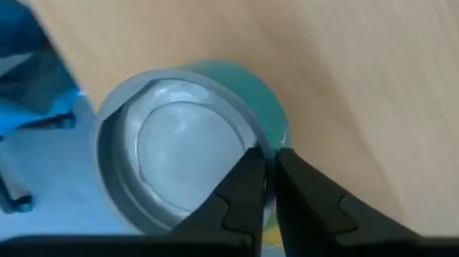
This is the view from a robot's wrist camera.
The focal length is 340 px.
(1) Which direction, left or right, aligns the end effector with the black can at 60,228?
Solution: no black can in this image
(2) Point to the teal can.
Solution: 179,165
